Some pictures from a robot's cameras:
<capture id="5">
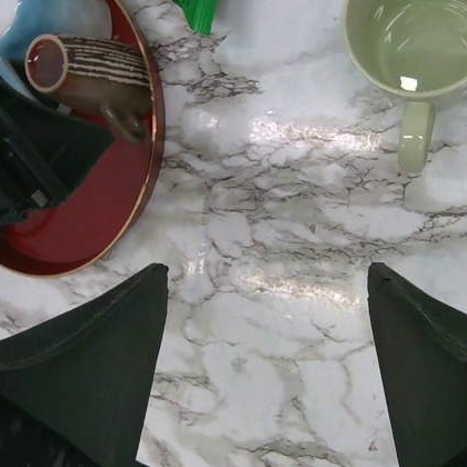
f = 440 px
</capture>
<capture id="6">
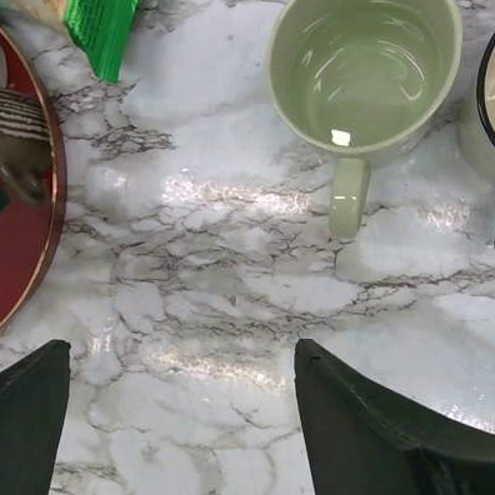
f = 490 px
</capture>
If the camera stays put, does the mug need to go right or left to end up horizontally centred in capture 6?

left

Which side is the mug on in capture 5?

right

